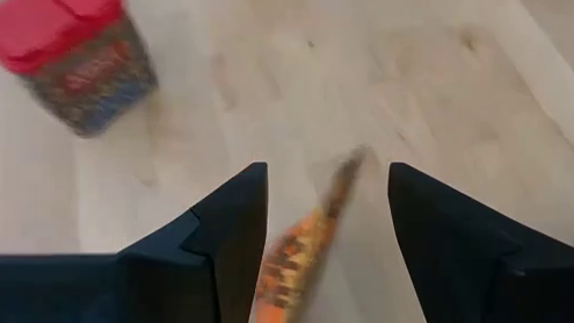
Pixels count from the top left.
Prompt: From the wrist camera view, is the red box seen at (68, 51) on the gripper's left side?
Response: yes

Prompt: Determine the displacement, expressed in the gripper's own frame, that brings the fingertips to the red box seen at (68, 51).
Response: 4.9in left; 0.9in up; 3.6in forward

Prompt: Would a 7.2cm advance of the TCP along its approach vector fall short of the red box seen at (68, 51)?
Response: yes

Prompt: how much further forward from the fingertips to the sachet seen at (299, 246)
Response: ~3.4in

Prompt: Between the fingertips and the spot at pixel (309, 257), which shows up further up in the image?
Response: the fingertips

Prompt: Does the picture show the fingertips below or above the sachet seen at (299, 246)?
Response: above

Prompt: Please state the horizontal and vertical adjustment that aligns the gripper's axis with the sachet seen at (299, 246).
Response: 0.3in left; 3.6in down

